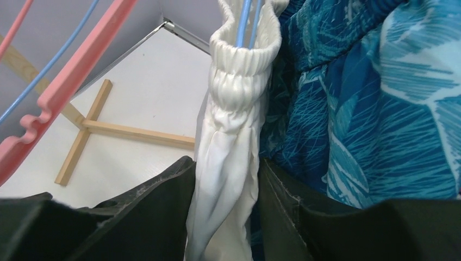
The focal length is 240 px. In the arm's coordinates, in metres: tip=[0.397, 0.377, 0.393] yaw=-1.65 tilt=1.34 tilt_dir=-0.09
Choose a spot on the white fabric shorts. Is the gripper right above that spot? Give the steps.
White fabric shorts: pixel (229, 141)
Going straight down, the gripper lands at: (224, 158)
Error right in the image ≈ 0.000 m
Error up in the image ≈ -0.009 m (as if seen from straight overhead; perspective puts the point's pixel above the landing spot)
Image right, in the arm's axes = (cos(yaw), sin(yaw)) = (cos(-1.65), sin(-1.65)) = (-0.079, -0.997)
Image up, in the arm's axes = (-sin(yaw), cos(yaw)) = (0.997, -0.079)
Move = error right * image right + error up * image up = 0.000 * (-0.079, -0.997) + (-0.009) * (0.997, -0.079) = (-0.009, 0.001) m
Target = tip + move = (0.397, 0.377) + (-0.009, 0.001) = (0.388, 0.378) m
Distance to move = sqrt((-0.009)^2 + 0.001^2) = 0.009 m
Lined up (within 0.02 m)? 0.009 < 0.02, so yes
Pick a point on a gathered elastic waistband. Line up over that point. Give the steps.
Gathered elastic waistband: pixel (240, 71)
Going straight down, the gripper lands at: (224, 158)
Error right in the image ≈ 0.003 m
Error up in the image ≈ 0.014 m
Image right, in the arm's axes = (cos(yaw), sin(yaw)) = (cos(-1.65), sin(-1.65)) = (-0.079, -0.997)
Image up, in the arm's axes = (-sin(yaw), cos(yaw)) = (0.997, -0.079)
Move = error right * image right + error up * image up = 0.003 * (-0.079, -0.997) + 0.014 * (0.997, -0.079) = (0.014, -0.004) m
Target = tip + move = (0.397, 0.377) + (0.014, -0.004) = (0.411, 0.373) m
Distance to move = sqrt(0.014^2 + (-0.004)^2) = 0.015 m
Lined up to begin with (within 0.02 m)? 0.015 < 0.02, so yes
